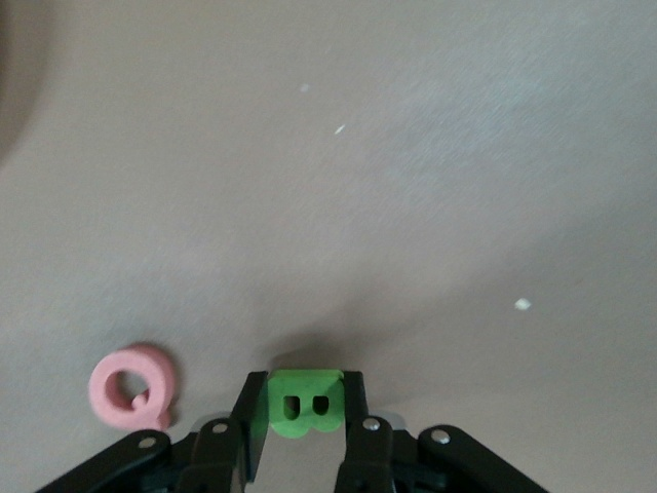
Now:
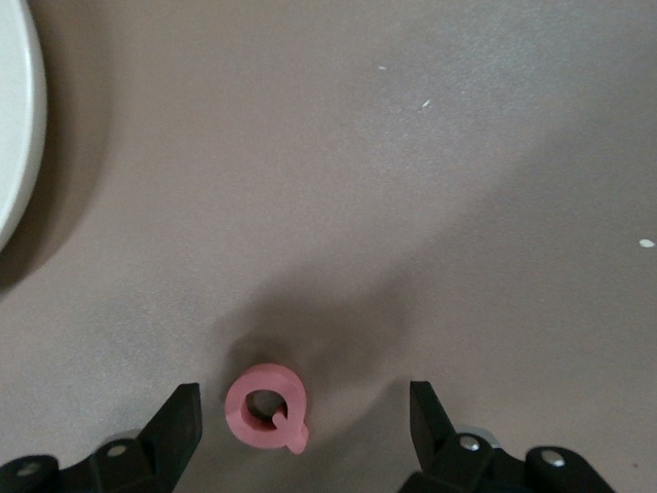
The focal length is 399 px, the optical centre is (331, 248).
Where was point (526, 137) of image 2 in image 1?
[428, 181]
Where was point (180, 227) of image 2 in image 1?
[87, 198]
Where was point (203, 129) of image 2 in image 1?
[128, 110]
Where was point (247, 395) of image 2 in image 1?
[116, 372]
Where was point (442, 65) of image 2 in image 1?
[363, 97]
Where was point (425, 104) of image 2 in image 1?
[340, 130]
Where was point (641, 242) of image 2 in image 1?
[517, 303]
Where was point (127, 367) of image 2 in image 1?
[8, 321]
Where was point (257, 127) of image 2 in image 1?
[178, 119]
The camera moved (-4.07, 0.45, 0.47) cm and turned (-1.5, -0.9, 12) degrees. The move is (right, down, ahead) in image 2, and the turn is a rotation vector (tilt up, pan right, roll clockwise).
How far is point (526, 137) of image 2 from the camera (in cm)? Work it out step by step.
Same point in image 1: (428, 181)
Lens distortion: small
With the camera's turn undone = (428, 181) rotated by (1.5, 0.9, -12) degrees = (418, 150)
Shift in x = 418 − 526 = -108 px
Pixels from centre = 418 − 331 = 87 px
Depth = (focal length × move right − pixels from centre × move ahead) ÷ shift = (399 × (-4.07) − 87 × 0.47) ÷ (-108) = (-1623.93 − 40.89) ÷ (-108) = -1664.82 ÷ (-108) = 15.4 cm
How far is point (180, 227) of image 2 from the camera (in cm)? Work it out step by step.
Same point in image 1: (87, 198)
Lens distortion: small
With the camera's turn undone = (87, 198) rotated by (1.5, 0.9, -12) degrees = (89, 239)
Shift in x = 89 − 180 = -91 px
Pixels from centre = 89 − 331 = -242 px
Depth = (focal length × move right − pixels from centre × move ahead) ÷ shift = (399 × (-4.07) − (-242) × 0.47) ÷ (-91) = (-1623.93 − (-113.74)) ÷ (-91) = -1510.19 ÷ (-91) = 16.6 cm
